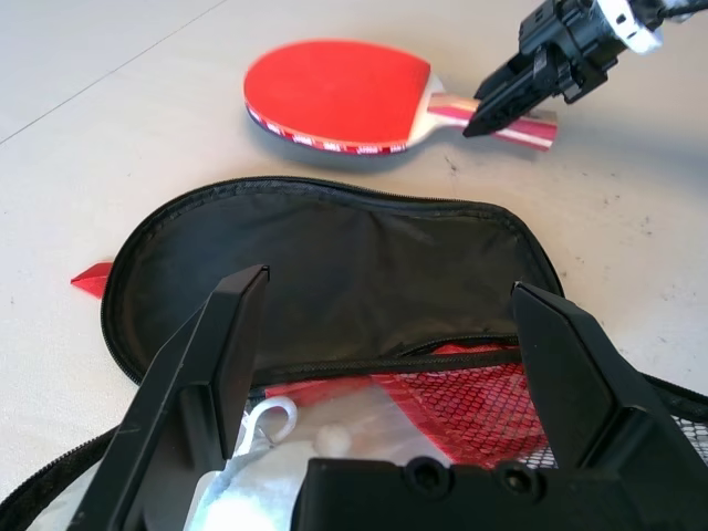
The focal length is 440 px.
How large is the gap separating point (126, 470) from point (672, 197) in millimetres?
416

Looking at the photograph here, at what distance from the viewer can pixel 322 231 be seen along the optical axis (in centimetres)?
29.4

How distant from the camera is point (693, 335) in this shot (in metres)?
0.276

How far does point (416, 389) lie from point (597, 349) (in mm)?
150

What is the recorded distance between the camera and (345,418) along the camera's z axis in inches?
8.93

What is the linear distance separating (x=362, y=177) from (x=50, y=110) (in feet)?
0.905

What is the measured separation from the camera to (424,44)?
1.508 feet

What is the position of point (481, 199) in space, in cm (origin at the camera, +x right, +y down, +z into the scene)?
(9.8, -5.2, 33.2)

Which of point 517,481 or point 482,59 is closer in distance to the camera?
point 517,481

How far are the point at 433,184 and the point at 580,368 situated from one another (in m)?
0.263

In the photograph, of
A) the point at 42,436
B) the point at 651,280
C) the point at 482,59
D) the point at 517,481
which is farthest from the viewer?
the point at 482,59

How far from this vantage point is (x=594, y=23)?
0.912 ft

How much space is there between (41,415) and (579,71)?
0.388 meters

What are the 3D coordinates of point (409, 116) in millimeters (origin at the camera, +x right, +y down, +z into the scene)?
(47, -126, 362)

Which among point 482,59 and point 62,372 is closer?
point 62,372

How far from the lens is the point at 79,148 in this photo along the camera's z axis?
0.345 m

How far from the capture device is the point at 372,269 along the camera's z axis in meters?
0.282

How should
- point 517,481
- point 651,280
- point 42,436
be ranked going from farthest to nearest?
point 651,280 → point 42,436 → point 517,481

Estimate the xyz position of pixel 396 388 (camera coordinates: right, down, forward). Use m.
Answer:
(0.023, 0.064, 0.232)

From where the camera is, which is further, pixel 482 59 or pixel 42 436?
pixel 482 59

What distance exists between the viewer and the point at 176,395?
7.5 centimetres

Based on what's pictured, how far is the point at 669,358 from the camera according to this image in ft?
0.873

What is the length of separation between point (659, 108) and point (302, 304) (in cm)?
39.9
